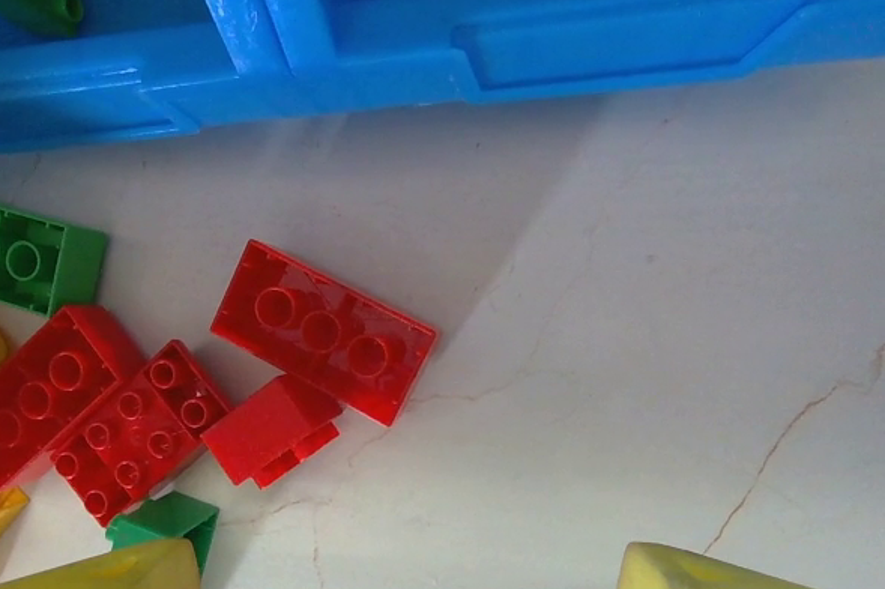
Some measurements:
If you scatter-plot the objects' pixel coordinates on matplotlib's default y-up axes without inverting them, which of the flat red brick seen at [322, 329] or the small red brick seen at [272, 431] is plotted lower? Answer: the flat red brick
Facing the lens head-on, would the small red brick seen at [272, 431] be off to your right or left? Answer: right
